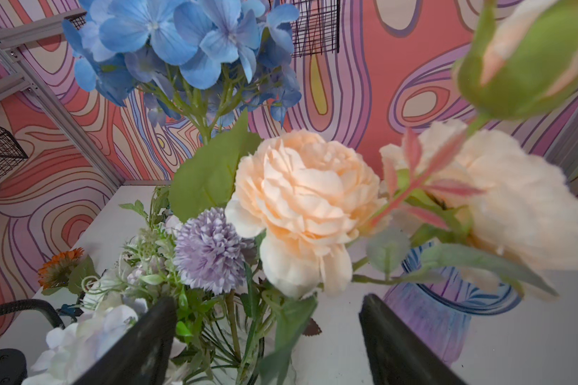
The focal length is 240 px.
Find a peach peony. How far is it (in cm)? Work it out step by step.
Location: (305, 203)
Edge pixels: (269, 280), (330, 141)
Span in pixels = sqrt((330 - 269)^2 + (280 - 141)^2) = 152 px
Physical span ≈ 7.1 cm
Depth = focal length * physical span / span in pixels = 240 * 7.1 / 152 = 11.2 cm
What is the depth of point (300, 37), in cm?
45.7
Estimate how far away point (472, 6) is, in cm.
37.2
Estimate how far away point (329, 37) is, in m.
0.447
